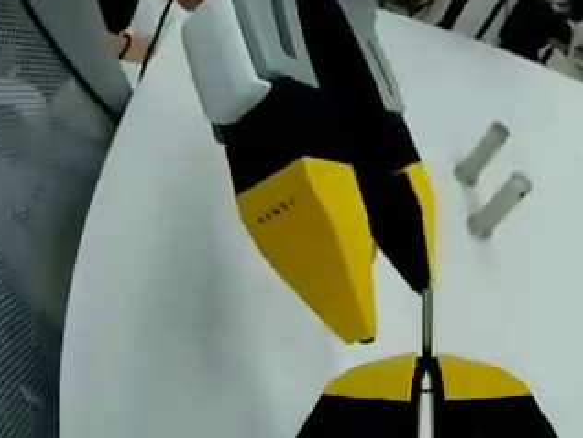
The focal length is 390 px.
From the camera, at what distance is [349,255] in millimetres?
93

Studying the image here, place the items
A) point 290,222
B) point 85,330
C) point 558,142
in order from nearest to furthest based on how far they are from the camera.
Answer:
point 290,222 → point 85,330 → point 558,142

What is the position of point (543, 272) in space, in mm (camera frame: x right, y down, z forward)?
(216, 52, 288)

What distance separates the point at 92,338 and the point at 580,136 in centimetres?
62.1

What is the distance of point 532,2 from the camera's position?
65.81 inches

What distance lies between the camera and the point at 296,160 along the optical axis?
88 mm

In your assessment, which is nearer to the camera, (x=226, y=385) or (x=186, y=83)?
(x=226, y=385)

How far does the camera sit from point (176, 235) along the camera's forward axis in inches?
9.83

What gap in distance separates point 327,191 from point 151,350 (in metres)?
0.167

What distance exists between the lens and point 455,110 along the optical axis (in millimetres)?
397

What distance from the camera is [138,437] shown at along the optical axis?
17.6 cm

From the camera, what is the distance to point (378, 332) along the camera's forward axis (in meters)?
0.237

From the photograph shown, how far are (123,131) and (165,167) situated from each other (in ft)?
0.174

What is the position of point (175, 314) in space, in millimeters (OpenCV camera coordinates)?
(-71, 56, 221)

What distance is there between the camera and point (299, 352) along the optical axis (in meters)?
0.222

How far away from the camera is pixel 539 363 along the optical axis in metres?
0.237

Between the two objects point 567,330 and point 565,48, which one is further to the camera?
point 565,48

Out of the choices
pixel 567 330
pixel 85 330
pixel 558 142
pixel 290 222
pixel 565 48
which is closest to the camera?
pixel 290 222

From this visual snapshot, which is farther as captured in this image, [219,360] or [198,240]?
[198,240]

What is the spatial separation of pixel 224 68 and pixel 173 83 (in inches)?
10.66

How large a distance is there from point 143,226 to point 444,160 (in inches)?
10.52

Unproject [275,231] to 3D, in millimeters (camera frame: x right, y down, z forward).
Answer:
(-4, 3, 93)

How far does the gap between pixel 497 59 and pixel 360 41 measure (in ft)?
1.690
